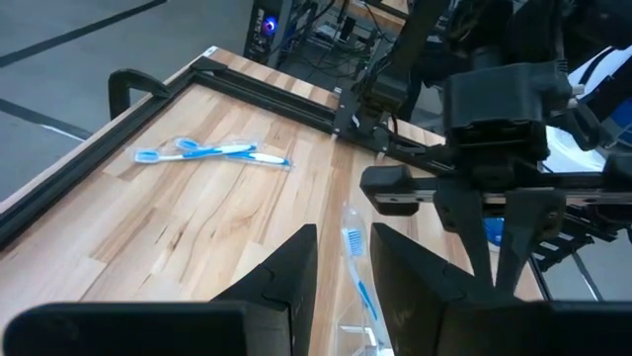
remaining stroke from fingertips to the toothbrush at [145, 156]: 354 millimeters.
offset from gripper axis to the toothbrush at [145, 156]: Left: 265 millimeters and down: 71 millimeters.
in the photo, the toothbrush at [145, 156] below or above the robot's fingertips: Above.
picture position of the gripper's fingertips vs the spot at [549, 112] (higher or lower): Lower.
